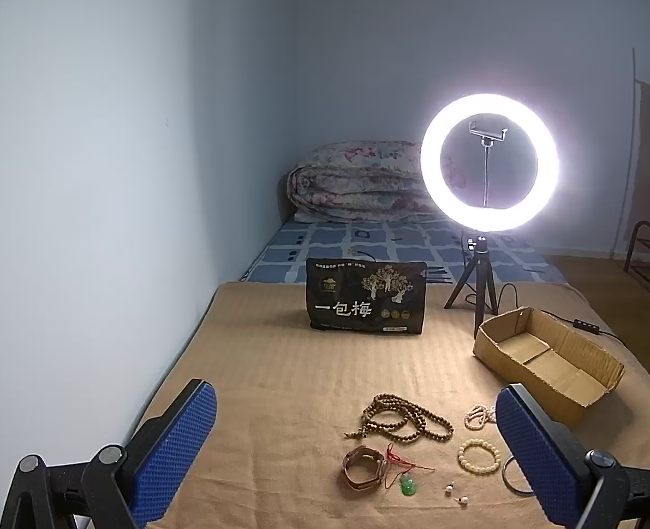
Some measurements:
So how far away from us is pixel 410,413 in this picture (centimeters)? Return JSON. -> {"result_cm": 45.5}
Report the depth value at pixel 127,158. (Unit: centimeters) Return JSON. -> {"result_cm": 46.4}
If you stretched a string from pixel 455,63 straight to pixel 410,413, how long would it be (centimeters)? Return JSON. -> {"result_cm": 174.5}
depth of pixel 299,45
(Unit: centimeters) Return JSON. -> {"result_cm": 152.9}
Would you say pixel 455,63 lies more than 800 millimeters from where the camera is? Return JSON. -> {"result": true}
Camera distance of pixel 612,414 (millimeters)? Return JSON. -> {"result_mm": 365}
